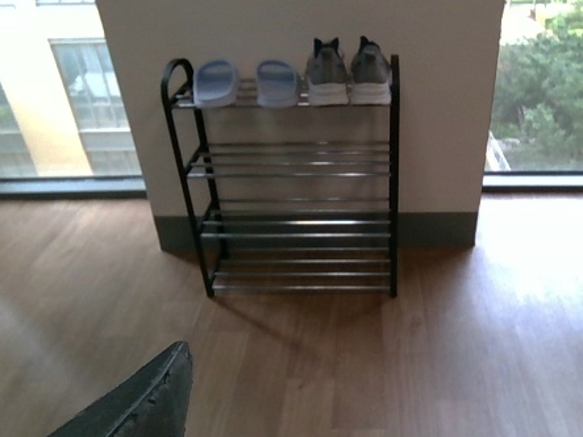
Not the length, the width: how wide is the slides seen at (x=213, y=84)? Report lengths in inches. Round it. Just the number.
4

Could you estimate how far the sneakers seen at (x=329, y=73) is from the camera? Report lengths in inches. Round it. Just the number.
46

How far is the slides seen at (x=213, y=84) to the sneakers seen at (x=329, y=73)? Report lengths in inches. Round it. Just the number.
11

